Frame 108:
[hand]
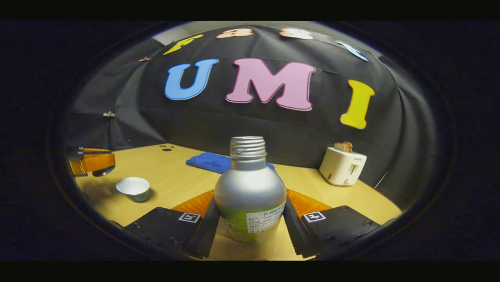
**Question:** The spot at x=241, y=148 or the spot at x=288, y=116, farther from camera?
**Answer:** spot at x=288, y=116

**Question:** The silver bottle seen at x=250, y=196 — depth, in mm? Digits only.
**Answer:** 84

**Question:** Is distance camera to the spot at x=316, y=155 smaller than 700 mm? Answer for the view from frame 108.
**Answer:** yep

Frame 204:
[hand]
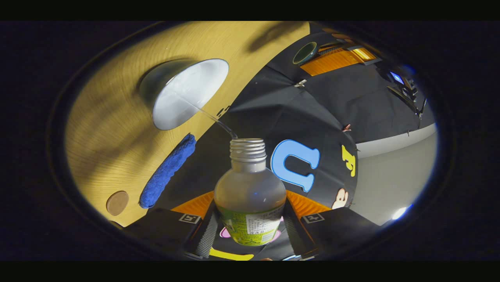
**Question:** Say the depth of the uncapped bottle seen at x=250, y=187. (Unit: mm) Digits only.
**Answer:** 83

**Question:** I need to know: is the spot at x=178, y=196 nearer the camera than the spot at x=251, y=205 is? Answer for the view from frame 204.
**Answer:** nope

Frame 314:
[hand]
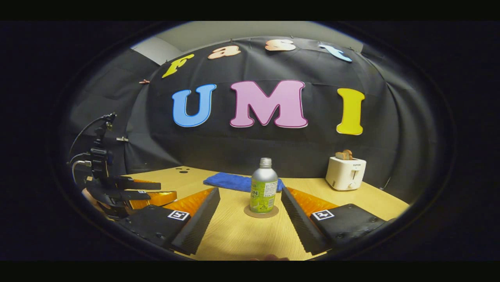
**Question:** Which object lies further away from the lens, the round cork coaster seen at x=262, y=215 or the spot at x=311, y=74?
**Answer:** spot at x=311, y=74

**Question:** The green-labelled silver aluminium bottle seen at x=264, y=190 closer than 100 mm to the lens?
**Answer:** nope

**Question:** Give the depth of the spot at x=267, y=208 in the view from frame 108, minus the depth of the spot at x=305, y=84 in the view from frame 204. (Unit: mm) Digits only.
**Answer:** -487

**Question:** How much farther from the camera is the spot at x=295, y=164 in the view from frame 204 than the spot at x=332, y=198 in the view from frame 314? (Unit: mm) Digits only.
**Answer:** 264

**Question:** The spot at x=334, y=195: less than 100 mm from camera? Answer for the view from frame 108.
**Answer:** nope

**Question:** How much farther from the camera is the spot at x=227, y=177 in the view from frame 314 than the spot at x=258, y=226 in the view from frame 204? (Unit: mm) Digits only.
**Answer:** 488

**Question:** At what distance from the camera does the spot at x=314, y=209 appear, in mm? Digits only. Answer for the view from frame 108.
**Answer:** 83

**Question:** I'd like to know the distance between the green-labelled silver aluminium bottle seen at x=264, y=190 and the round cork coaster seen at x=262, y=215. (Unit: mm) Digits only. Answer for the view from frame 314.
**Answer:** 89

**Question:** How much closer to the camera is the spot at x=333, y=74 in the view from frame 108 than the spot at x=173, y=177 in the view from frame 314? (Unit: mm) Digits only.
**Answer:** 171

